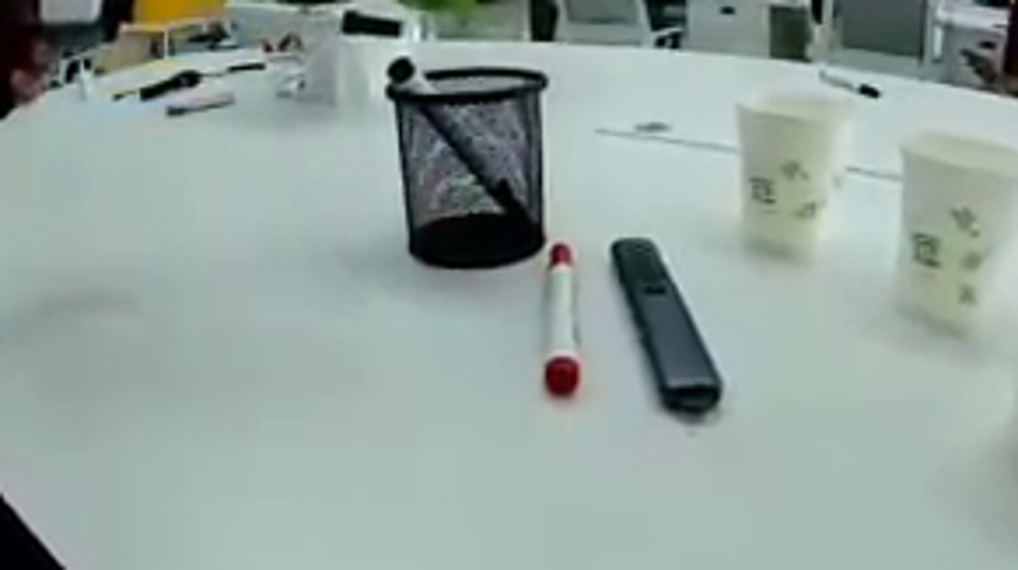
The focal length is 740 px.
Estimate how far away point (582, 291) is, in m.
0.37
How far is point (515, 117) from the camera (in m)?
0.37
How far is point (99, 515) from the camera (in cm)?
23.7
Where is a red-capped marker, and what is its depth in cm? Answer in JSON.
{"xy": [561, 326], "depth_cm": 31.5}
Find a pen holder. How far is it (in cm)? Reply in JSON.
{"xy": [467, 127], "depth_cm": 36.8}
